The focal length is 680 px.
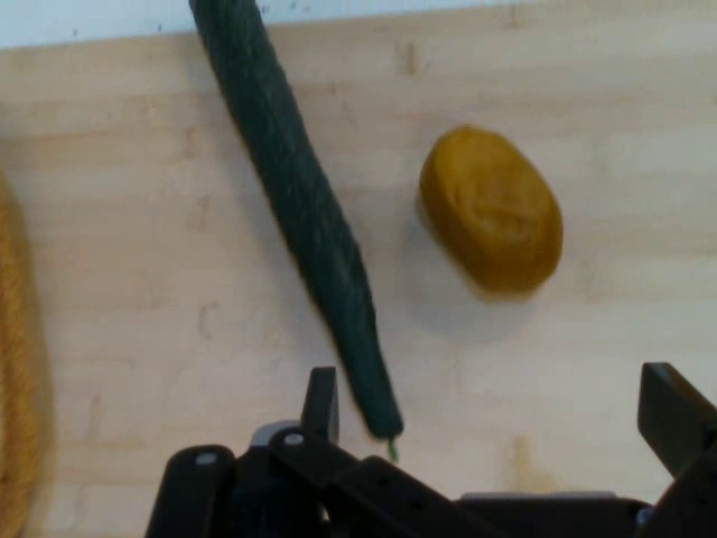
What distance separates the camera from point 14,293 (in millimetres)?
426

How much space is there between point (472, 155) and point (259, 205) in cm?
14.5

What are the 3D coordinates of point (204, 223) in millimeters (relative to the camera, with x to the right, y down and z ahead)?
(-99, -29, 435)

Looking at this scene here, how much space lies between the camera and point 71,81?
47.7 centimetres

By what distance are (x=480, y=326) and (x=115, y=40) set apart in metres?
0.326

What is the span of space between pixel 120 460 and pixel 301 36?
29.6 cm

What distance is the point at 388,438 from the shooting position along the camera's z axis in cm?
33.4

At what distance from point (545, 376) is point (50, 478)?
0.283 meters

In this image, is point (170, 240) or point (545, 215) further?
point (170, 240)

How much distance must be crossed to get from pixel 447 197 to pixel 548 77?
0.131 metres

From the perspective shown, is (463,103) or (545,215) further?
(463,103)

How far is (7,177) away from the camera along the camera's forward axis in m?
0.458

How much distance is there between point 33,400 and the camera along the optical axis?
0.403 m

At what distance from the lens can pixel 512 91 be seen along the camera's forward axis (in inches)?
16.86

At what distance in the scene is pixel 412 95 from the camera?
43.9 cm

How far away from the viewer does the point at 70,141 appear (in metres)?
0.462

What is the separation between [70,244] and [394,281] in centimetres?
21.1

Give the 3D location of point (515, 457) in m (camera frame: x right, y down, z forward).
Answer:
(0.082, 0.099, 0.355)

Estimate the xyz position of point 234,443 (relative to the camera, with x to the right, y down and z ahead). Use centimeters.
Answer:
(-7.0, 9.8, 38.0)

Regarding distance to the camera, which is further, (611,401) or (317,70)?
(317,70)

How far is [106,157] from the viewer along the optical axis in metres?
0.456
